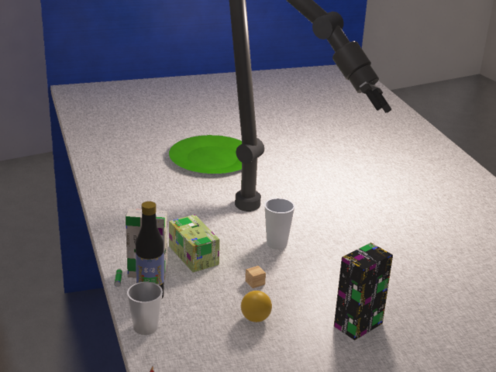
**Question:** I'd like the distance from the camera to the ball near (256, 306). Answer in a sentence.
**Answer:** The camera sees the ball near (256, 306) at a depth of 1.69 meters.

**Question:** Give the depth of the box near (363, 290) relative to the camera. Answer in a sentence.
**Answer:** The image puts the box near (363, 290) at a depth of 1.63 meters.

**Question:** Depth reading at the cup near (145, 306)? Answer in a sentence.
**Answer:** The camera sees the cup near (145, 306) at a depth of 1.63 meters.

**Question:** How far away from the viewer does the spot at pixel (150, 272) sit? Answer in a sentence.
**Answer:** Measured from the camera, the spot at pixel (150, 272) is 1.74 meters away.

